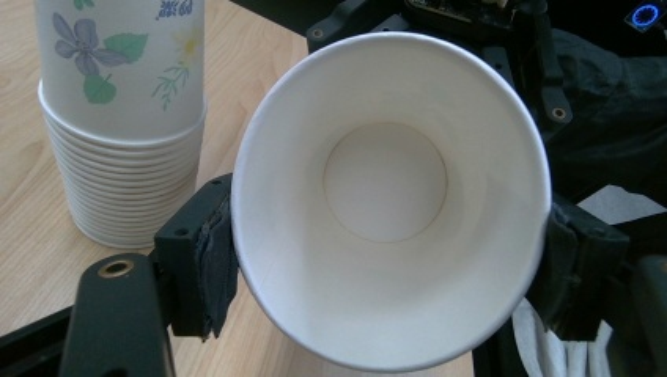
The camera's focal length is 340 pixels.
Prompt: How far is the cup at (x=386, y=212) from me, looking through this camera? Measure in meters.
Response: 0.138m

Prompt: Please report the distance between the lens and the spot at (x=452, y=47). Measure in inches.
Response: 3.0in

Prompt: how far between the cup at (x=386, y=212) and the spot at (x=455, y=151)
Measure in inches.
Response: 1.5in

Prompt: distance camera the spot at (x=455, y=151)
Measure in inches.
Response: 4.5in

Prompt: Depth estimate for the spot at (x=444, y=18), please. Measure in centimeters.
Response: 15.5cm

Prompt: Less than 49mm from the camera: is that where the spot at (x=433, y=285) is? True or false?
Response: false

